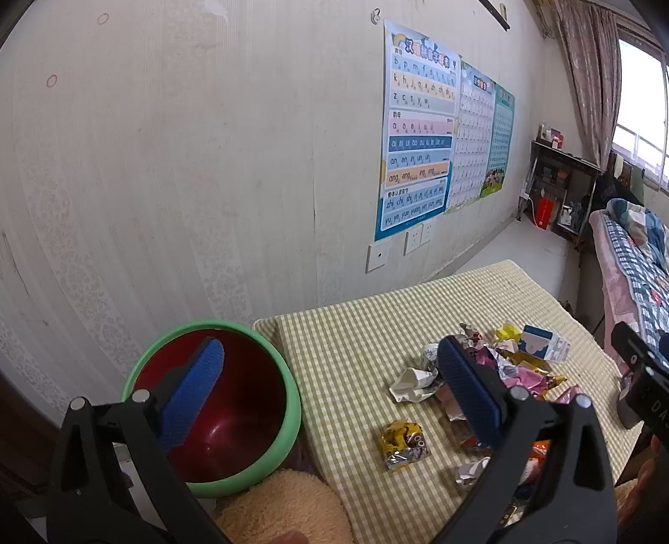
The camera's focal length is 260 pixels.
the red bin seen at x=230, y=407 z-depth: 35.1 centimeters.
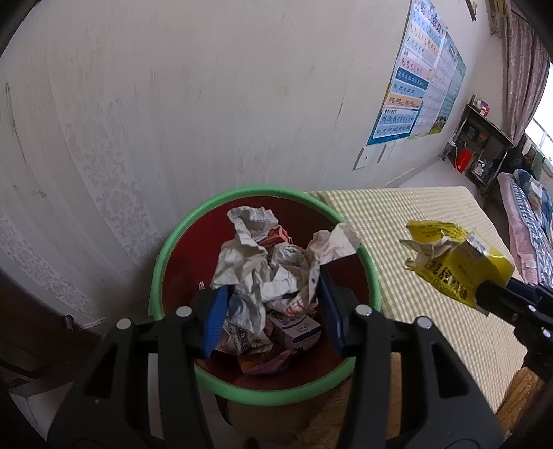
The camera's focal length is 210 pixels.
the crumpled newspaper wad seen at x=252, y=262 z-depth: 9.8 centimeters.
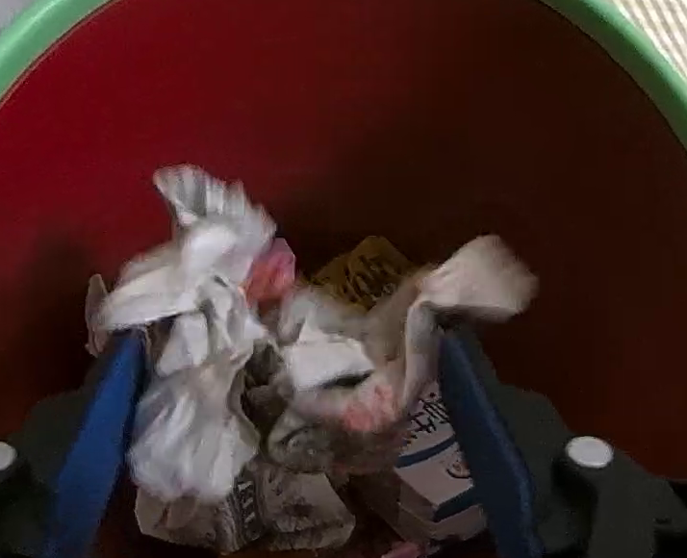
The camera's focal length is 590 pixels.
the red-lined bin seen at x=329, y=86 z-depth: 21.1 centimeters.
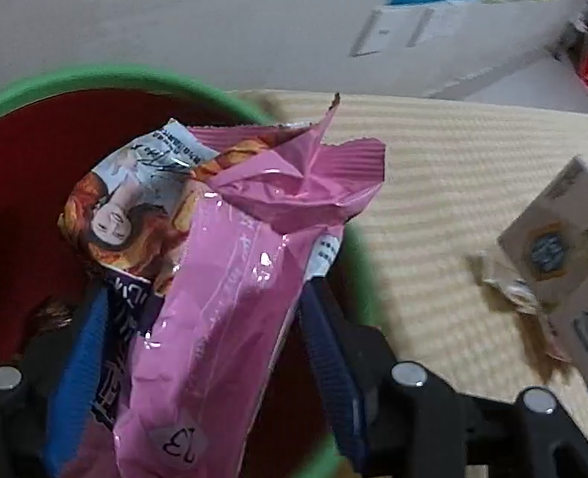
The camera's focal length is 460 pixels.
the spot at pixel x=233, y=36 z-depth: 46.0 centimeters.
